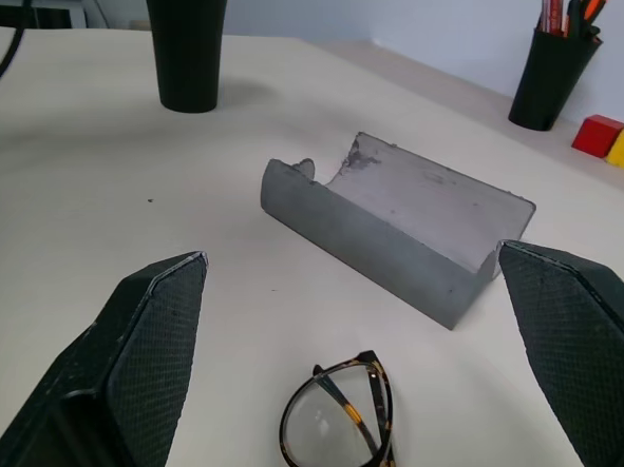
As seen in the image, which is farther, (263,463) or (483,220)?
(483,220)

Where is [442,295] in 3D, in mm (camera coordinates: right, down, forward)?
(71, 34, 225)

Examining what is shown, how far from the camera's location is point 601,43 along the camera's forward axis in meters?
0.523

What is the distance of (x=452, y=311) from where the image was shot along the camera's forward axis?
22.2 cm

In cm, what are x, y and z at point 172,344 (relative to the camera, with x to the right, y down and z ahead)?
(-2.6, 2.1, 7.8)

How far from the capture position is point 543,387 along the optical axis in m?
0.082

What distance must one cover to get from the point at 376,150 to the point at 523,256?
10.37 inches

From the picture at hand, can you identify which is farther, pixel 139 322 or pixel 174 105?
pixel 174 105

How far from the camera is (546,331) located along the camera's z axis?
0.267ft

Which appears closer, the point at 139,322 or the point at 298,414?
the point at 139,322

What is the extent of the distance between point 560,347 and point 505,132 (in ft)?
1.750

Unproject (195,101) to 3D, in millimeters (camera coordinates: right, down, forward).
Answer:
(-118, -134, 428)

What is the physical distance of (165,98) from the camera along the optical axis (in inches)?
16.79

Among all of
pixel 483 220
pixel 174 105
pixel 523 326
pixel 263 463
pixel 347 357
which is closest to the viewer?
pixel 523 326

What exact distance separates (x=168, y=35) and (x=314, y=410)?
358 millimetres

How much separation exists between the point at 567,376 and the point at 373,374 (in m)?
0.123

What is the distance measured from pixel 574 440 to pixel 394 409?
4.42 inches

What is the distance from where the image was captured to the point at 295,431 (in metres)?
0.164

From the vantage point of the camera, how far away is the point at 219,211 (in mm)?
289

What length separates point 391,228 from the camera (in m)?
0.239

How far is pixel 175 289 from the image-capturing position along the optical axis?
0.081 m

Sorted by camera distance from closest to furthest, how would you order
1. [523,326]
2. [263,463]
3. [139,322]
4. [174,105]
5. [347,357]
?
1. [139,322]
2. [523,326]
3. [263,463]
4. [347,357]
5. [174,105]
